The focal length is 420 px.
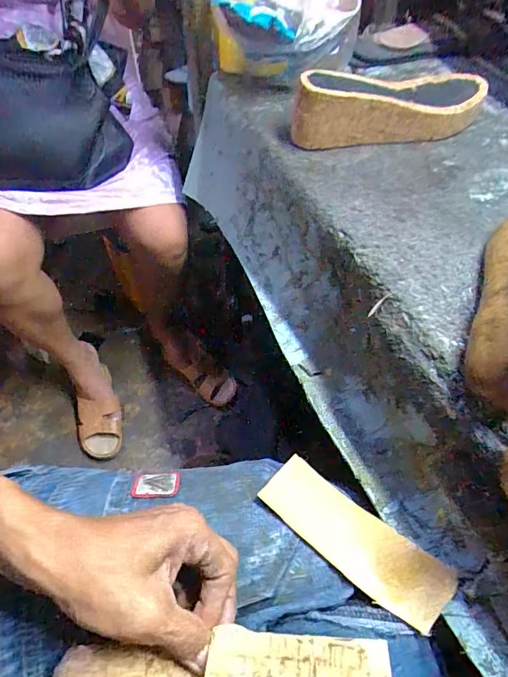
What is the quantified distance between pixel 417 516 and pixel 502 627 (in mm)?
86

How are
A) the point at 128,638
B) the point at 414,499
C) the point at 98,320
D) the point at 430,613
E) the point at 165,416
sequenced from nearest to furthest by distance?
the point at 128,638
the point at 430,613
the point at 414,499
the point at 165,416
the point at 98,320

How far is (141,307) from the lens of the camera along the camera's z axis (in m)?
1.200

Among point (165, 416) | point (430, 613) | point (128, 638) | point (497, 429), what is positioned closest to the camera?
point (128, 638)

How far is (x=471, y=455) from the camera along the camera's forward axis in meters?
0.293

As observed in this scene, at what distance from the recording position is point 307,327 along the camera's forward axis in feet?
1.498

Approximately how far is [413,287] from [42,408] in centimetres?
96.5

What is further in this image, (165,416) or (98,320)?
(98,320)

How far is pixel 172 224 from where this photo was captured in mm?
972

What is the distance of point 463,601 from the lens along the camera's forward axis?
31.0cm

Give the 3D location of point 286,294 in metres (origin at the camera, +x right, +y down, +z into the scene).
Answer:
(0.038, -0.051, 0.486)

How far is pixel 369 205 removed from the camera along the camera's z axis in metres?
0.399

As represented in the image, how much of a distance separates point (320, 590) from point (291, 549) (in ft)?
0.122

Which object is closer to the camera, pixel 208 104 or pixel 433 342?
pixel 433 342

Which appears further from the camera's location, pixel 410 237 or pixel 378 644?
pixel 410 237

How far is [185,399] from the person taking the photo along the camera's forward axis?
3.367 ft

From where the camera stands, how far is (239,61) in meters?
0.518

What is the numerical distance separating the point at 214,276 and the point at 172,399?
0.327 meters

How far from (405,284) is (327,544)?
0.219 metres

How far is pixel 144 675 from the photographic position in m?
0.263

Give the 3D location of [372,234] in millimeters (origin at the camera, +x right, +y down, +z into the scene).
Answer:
(106, -93, 378)

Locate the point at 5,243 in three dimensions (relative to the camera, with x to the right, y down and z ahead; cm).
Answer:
(-39.6, -15.2, 67.2)

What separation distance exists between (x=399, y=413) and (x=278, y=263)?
23.0cm
